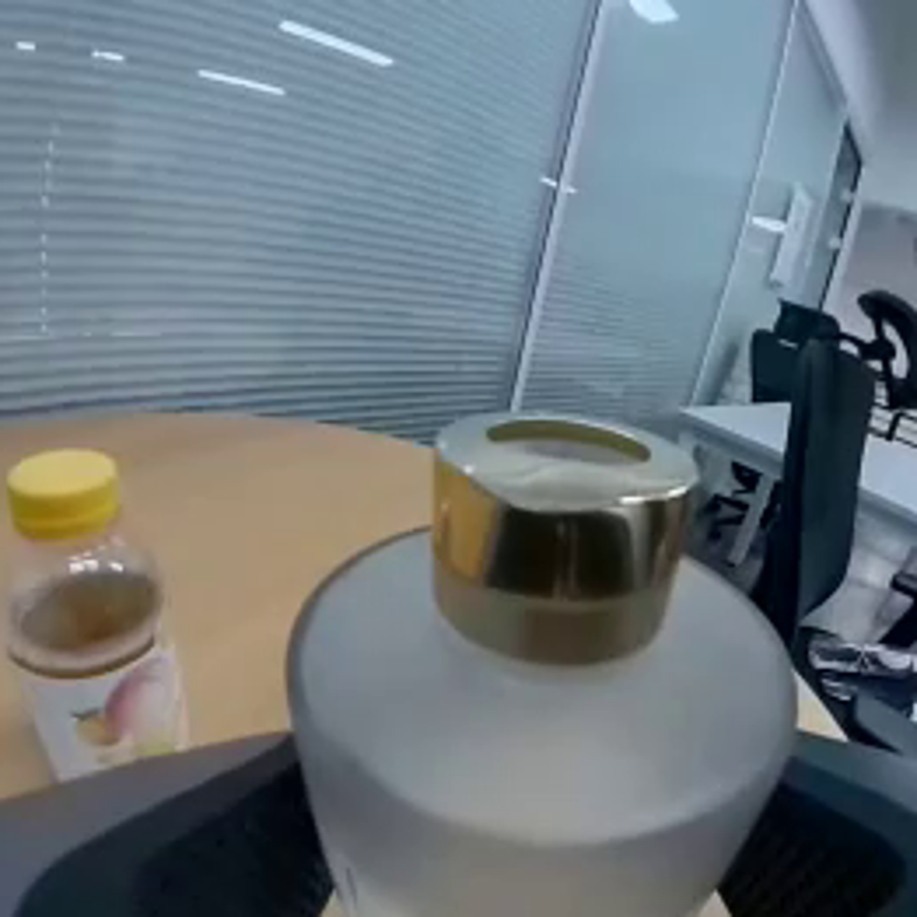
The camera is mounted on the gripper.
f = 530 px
[request] I need the actual distance from the container seen at <544, 722> to the gold metal cap seen at <561, 523>, not the on-screen one.
[reply] 2.3 cm.
[request] Can I get the width of the gold metal cap?
[reply] 2.5 cm.
